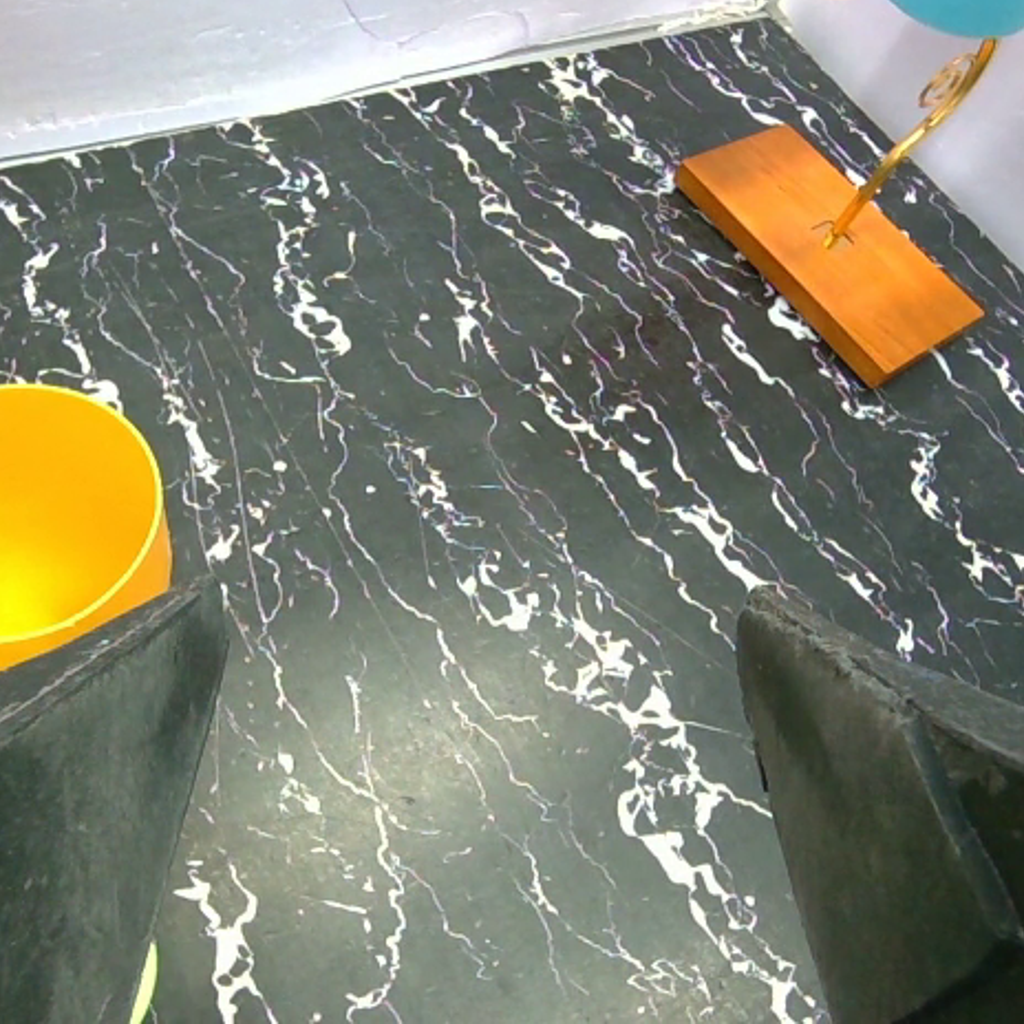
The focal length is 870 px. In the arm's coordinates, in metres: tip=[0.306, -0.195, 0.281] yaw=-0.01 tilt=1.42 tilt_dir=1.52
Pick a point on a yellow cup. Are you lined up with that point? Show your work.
Yellow cup: at (5, 517)
Going straight down, the gripper lands at: (341, 855)
Gap right in the image ≈ -0.135 m
Gap up in the image ≈ 0.088 m
Image right, in the arm's axes = (cos(yaw), sin(yaw)) = (cos(-0.01), sin(-0.01)) = (1.000, -0.010)
Image up, in the arm's axes = (-sin(yaw), cos(yaw)) = (0.010, 1.000)
Move = gap right · image right + gap up · image up = -0.135 · (1.000, -0.010) + 0.088 · (0.010, 1.000) = (-0.134, 0.089) m
Goal = tip + move = (0.306, -0.195) + (-0.134, 0.089) = (0.172, -0.106) m
Distance to move = √((-0.134)² + 0.089²) = 0.161 m
Lined up (within 0.02 m)? 0.161 ≥ 0.02, so no
